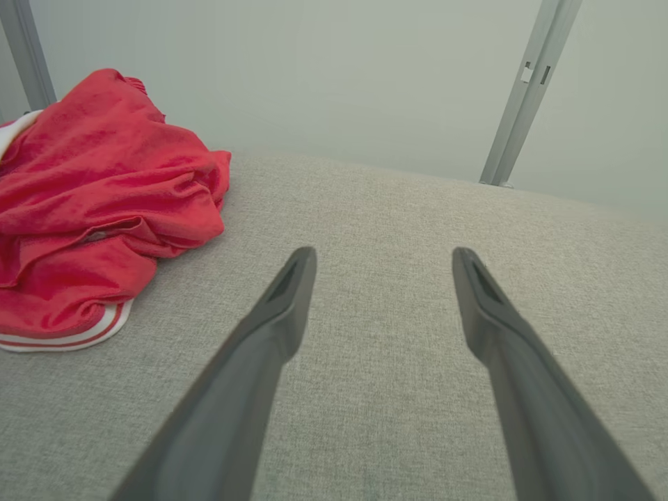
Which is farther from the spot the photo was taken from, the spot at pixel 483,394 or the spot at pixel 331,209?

The spot at pixel 331,209.

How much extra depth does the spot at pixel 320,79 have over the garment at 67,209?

The gap is 44 cm.

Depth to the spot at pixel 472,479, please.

The spot at pixel 472,479 sits about 16 cm away.

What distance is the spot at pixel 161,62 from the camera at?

Its depth is about 64 cm.

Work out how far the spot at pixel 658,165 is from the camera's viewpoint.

Its depth is about 65 cm.

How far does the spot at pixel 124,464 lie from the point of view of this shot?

Estimated at 16 cm.

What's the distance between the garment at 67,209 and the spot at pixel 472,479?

It comes to 25 cm.

